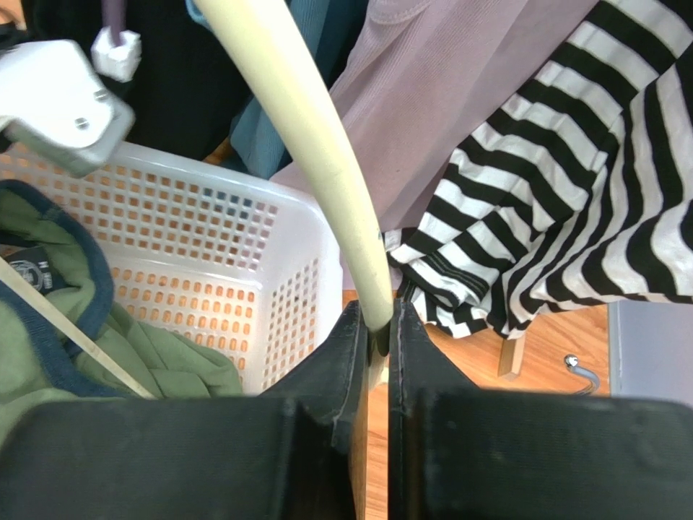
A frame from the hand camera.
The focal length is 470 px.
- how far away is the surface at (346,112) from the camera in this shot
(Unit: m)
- 0.290 meters.
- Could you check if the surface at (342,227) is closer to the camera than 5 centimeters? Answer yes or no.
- No.
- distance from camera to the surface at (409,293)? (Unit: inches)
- 19.4 inches.
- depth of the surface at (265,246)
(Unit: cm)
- 38.6 centimeters.
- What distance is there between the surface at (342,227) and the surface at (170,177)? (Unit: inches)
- 12.1 inches.
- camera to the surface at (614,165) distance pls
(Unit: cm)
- 40.7 centimeters.
